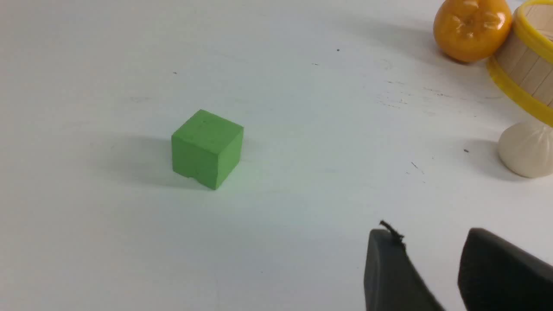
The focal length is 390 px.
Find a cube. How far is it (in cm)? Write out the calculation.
Position in the image: (206, 141)
Edges: (192, 177), (219, 117)
Size in the image = √((219 - 192)² + (177 - 117)²) = 66 px
Actual size ≈ 4.5 cm
Distance = focal length · actual size / size in the image = 390 · 4.5 / 66 = 26.6 cm
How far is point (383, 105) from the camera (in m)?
0.381
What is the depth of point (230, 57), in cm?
39.6
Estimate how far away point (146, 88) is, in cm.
33.7
